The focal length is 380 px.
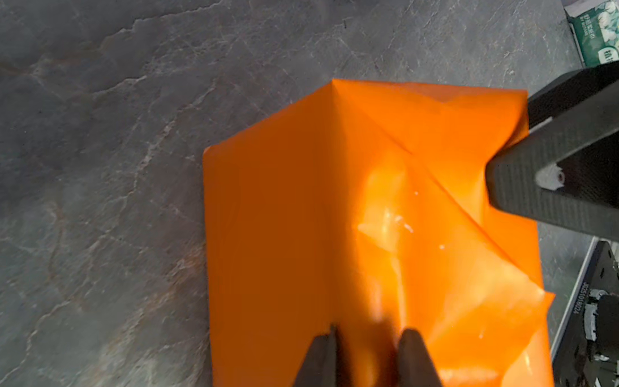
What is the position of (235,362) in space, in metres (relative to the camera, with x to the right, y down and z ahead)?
(-0.029, 0.064, 0.172)

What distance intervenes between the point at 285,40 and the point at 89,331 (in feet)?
0.547

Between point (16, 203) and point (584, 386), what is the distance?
488 mm

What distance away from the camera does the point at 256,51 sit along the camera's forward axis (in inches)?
8.64

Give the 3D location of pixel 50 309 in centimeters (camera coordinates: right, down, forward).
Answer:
(-10.1, 4.1, 17.4)

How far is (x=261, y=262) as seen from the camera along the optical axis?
0.140 m

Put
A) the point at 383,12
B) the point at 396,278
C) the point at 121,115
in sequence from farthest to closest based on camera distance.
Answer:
the point at 383,12 > the point at 121,115 > the point at 396,278

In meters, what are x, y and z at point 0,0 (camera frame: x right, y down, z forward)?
(-0.124, -0.074, 0.163)

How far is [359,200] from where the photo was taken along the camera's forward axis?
0.091 m

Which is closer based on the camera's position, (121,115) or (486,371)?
(486,371)

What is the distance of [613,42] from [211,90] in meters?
0.517

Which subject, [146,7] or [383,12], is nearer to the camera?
[146,7]

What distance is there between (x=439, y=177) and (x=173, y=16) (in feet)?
0.534

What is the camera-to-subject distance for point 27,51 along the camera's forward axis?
0.168 metres

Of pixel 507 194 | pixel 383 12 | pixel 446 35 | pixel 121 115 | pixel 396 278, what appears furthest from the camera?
pixel 446 35

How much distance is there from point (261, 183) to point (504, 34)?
35.1cm

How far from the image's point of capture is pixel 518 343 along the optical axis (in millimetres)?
114

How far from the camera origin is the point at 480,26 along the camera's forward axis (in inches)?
13.36

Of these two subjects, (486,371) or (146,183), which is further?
(146,183)

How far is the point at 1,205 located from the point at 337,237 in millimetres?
144

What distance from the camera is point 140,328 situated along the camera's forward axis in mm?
190

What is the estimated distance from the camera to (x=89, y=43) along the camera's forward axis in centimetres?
17.9

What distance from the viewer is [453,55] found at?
31.6 centimetres
